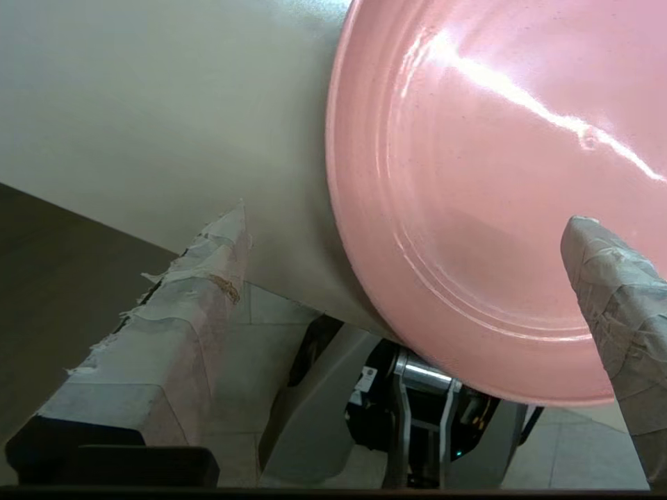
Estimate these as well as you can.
Input: Is it the case that pixel (357, 92) is closer to the camera than pixel (279, 444)?
Output: Yes.
Input: Between pixel (270, 184) and pixel (495, 428), what's closest to the camera?
Output: pixel (270, 184)
Input: Checking: how far is pixel (258, 251) from my camera right now in centimeters? Just the number.
Output: 17.6
